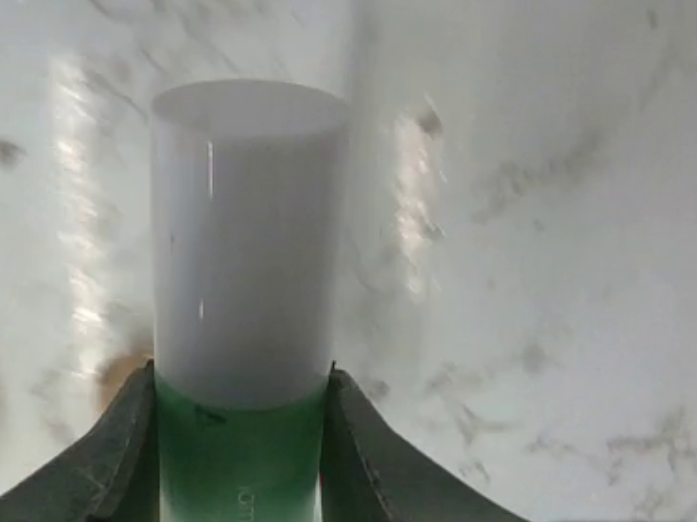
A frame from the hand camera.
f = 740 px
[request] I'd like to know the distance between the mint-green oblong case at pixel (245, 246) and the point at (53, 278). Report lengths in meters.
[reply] 0.129 m
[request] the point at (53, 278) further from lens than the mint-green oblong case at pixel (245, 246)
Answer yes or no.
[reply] yes
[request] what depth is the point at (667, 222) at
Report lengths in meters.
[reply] 0.213 m
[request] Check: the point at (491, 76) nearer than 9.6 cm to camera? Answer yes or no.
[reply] no
